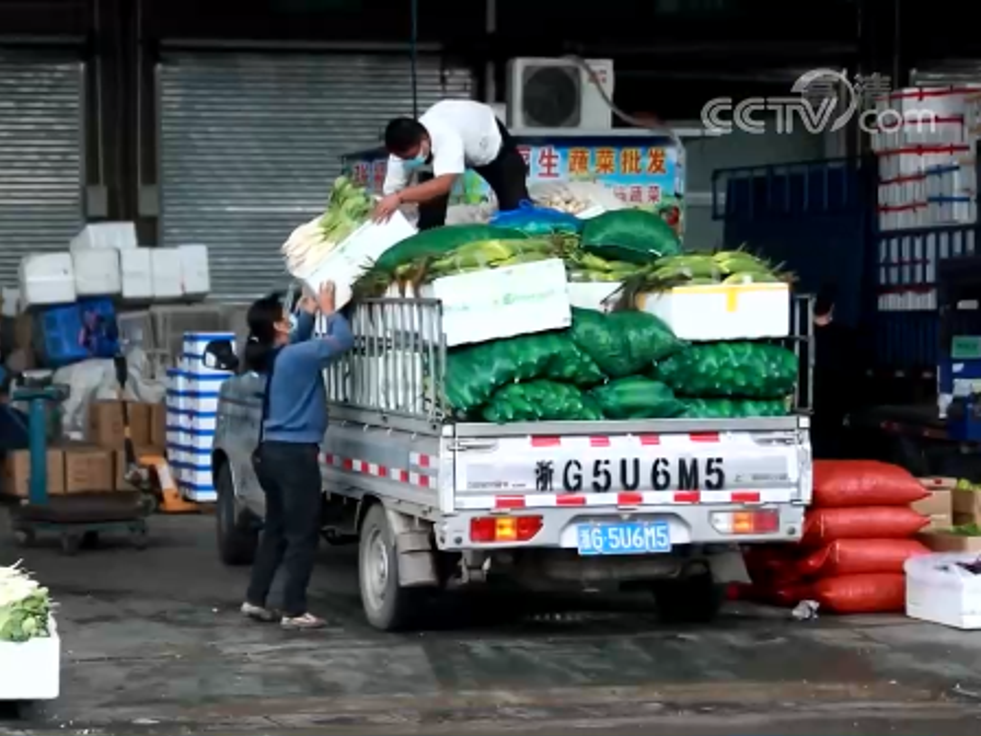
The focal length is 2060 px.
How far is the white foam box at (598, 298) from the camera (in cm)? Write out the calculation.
Endpoints: (568, 295), (620, 295)
Actual span ≈ 28.8 cm
Apparent span = 620 - 568 = 52 px
Depth = focal length * actual span / apparent span = 2060 * 28.8 / 52 = 1140.9 cm
